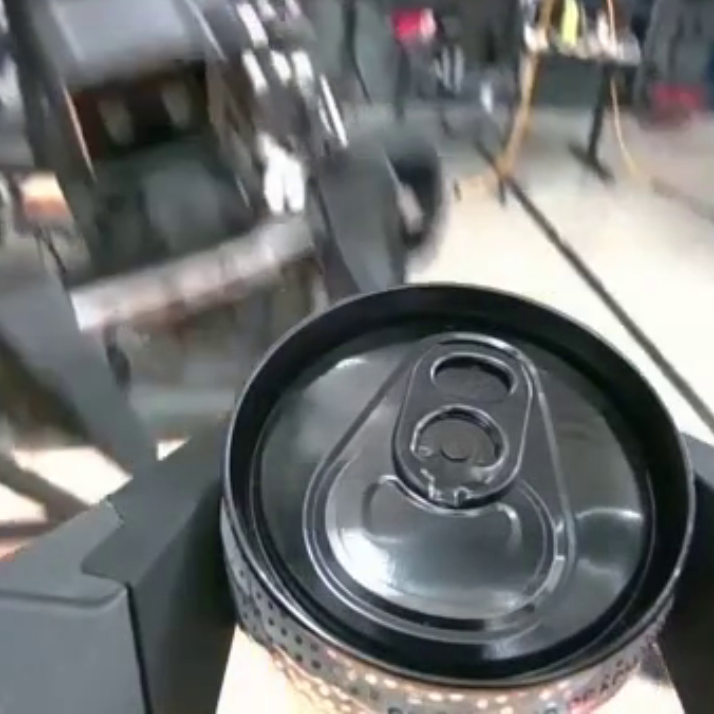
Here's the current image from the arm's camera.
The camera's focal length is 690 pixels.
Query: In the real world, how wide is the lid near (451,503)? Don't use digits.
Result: Five centimetres
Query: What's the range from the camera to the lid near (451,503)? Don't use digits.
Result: Eight centimetres
